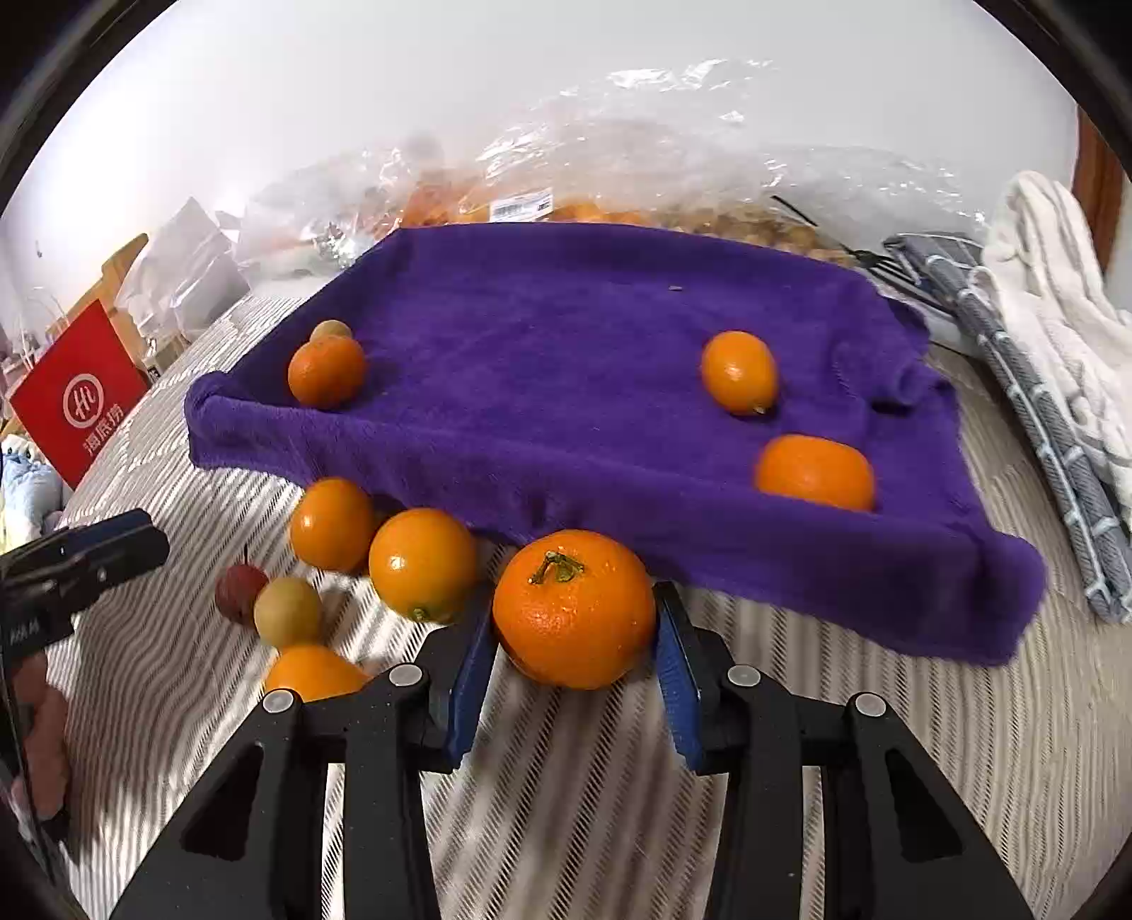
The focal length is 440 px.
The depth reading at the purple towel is 0.183 m.
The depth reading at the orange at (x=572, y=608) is 0.093 m.
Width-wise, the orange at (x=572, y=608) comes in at 0.039 m.
